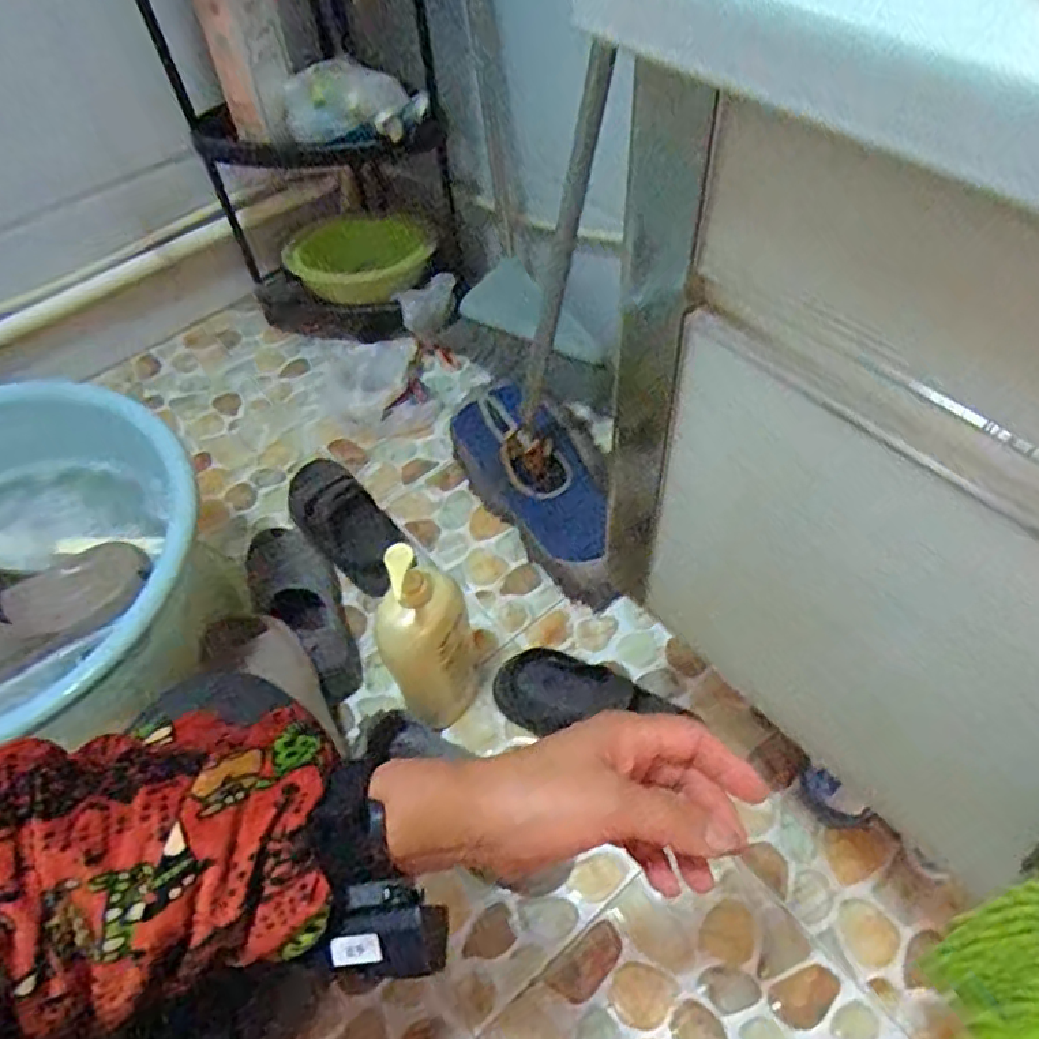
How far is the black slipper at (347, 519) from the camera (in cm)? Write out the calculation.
Edge pixels: (291, 480), (389, 585)
Physical span parallel to the image plane ≈ 20.5 cm
Span in the image = √((389 - 291)² + (585 - 480)²) = 144 px
Focal length ≈ 780 px
Distance from the camera = focal length · physical span / span in the image = 780 · 20.5 / 144 = 111.0 cm
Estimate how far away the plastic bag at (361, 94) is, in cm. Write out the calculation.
Edge pixels: (282, 101), (422, 95)
Physical span parallel to the image plane ≈ 19.5 cm
Span in the image = √((422 - 282)² + (101 - 95)²) = 140 px
Distance from the camera = focal length · physical span / span in the image = 780 · 19.5 / 140 = 108.6 cm
